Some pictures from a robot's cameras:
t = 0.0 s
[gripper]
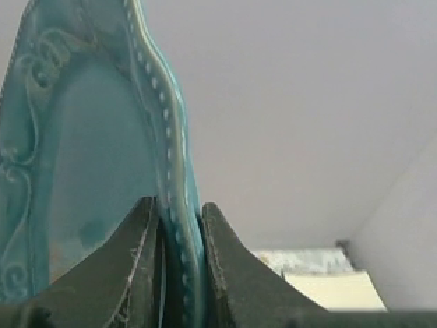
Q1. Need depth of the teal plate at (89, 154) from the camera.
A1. Approximately 191 mm.

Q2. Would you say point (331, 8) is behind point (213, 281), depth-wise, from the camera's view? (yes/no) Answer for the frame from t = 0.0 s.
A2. Yes.

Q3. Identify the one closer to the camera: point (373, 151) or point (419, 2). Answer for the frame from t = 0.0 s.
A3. Point (419, 2).

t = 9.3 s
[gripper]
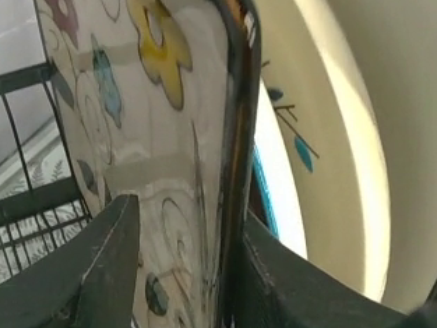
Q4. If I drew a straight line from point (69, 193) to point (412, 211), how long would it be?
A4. Approximately 375 mm.

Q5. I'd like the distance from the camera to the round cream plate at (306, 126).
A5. Approximately 169 mm.

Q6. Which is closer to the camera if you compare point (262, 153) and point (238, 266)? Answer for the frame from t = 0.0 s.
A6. Point (238, 266).

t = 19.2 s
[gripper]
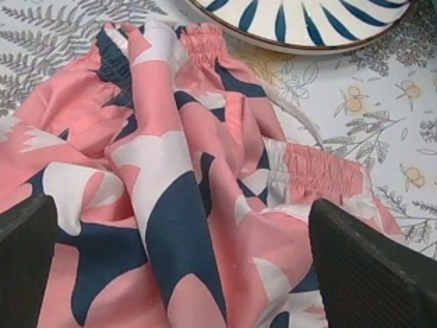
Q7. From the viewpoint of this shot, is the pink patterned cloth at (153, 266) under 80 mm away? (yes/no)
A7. No.

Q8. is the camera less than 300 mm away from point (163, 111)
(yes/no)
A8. Yes.

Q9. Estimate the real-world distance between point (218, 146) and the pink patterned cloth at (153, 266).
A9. Approximately 74 mm.

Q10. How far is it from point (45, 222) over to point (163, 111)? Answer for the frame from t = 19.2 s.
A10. Approximately 108 mm.

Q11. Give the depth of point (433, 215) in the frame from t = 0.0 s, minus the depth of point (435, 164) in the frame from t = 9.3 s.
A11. 889 mm.

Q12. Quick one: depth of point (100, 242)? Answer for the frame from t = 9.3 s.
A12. Approximately 106 mm.

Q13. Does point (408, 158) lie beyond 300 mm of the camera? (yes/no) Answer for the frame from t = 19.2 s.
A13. Yes.

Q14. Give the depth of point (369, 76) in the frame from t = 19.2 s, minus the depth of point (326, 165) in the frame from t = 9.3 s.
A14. 227 mm.

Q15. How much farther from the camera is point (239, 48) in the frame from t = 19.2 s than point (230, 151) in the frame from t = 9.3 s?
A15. 284 mm.

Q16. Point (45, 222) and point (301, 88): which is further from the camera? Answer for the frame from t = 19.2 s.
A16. Point (301, 88).

